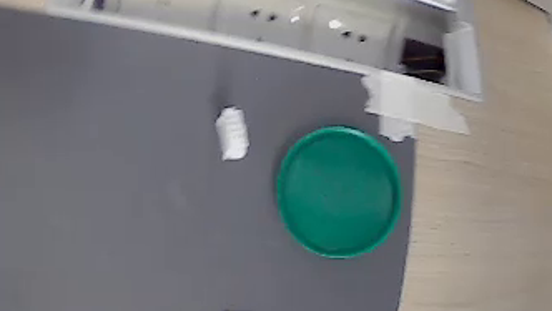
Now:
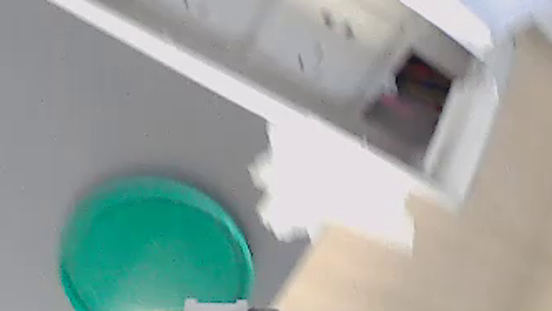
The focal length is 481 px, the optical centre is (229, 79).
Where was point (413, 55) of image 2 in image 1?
[406, 40]
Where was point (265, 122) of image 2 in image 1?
[359, 75]
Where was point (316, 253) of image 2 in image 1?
[418, 145]
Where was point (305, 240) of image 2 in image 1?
[410, 137]
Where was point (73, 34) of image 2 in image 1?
[228, 57]
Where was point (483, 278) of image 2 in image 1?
[520, 140]
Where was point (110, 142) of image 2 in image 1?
[279, 115]
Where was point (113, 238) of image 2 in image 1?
[304, 175]
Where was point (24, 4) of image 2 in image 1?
[182, 48]
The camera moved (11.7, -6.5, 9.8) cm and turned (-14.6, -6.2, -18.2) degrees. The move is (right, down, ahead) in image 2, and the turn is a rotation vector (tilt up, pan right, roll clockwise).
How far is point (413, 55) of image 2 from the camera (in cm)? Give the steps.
In image 1: (406, 40)
Lens distortion: too large to triangulate
Depth by eye ≈ 31.0 cm
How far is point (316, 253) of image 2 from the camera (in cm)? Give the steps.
In image 1: (418, 145)
Lens distortion: too large to triangulate
Depth by eye ≈ 20.0 cm
